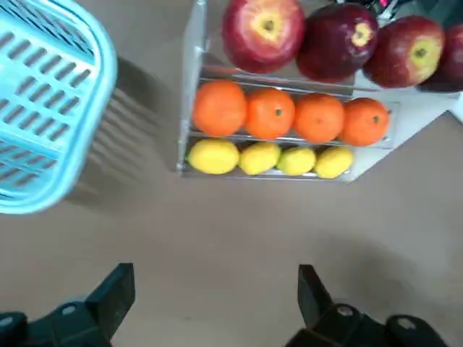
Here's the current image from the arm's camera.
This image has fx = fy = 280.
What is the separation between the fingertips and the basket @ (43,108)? 44 centimetres
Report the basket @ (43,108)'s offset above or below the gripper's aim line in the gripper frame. up: 12 centimetres
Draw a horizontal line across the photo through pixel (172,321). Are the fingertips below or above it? above
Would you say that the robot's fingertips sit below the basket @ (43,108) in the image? yes
